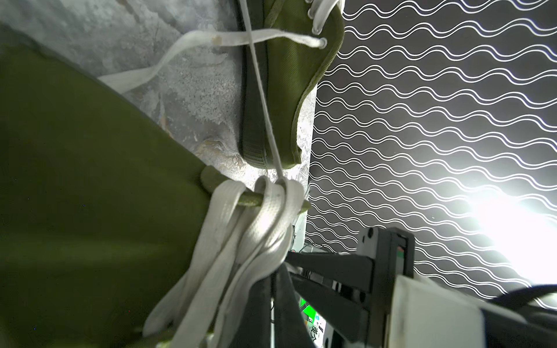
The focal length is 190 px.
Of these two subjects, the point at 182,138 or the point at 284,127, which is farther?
the point at 284,127

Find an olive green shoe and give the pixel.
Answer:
(90, 180)

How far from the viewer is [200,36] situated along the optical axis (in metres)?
0.139

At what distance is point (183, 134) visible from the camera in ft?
0.466

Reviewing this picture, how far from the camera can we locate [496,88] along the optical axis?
0.433m

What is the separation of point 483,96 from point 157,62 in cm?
64.7

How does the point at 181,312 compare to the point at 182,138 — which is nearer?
the point at 181,312

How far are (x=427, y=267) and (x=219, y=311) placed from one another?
0.832m

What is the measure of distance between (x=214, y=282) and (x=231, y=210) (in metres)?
0.028

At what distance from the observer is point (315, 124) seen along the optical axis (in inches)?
24.39

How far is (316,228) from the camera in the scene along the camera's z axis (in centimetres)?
77.8

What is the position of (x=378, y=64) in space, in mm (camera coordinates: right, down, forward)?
(265, -239, 495)

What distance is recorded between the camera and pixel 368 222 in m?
0.674

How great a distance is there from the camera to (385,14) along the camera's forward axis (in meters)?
0.455

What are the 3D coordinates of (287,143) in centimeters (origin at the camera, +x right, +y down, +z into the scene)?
(1.2, -2.0, 18.9)

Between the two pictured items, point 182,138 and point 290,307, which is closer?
point 290,307

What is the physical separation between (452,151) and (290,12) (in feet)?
1.910

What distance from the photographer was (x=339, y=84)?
548mm
